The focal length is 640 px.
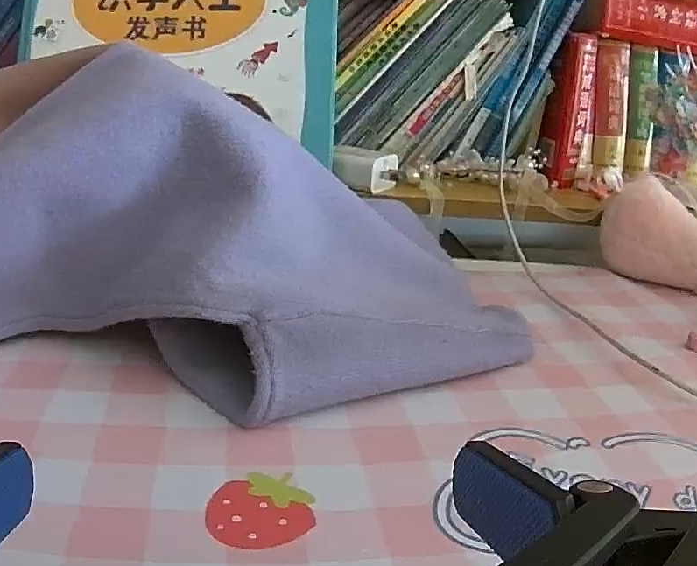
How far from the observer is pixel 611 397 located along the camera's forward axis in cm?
30.8

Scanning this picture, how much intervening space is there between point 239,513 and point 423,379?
4.52 inches

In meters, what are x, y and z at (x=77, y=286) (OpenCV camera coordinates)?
(-0.127, 0.001, 0.291)

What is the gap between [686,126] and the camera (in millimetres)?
530

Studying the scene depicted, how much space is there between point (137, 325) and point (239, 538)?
0.551 feet

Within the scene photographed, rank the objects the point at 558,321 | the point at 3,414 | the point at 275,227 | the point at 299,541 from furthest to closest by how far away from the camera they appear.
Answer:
the point at 558,321 > the point at 275,227 > the point at 3,414 > the point at 299,541

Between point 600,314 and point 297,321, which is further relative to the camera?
point 600,314

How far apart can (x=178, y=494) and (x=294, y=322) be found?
9.0 cm

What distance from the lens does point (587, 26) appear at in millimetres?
551

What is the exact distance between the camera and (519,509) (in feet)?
0.337

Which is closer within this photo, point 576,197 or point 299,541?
point 299,541

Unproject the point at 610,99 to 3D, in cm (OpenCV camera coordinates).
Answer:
(24.4, -16.5, 55.0)

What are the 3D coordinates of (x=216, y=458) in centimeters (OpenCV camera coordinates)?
(-4.9, 6.7, 24.0)

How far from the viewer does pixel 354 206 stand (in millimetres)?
337

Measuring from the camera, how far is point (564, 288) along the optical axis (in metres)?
0.448

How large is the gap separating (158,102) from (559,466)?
0.241m

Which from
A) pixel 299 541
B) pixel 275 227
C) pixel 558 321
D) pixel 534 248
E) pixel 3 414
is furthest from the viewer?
pixel 534 248

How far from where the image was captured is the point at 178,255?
278 millimetres

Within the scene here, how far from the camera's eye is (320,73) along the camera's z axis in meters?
0.460

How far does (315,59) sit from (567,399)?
29.8 cm

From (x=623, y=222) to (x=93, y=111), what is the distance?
0.380 m

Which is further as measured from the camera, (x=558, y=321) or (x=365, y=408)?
(x=558, y=321)

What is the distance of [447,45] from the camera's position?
1.722 ft
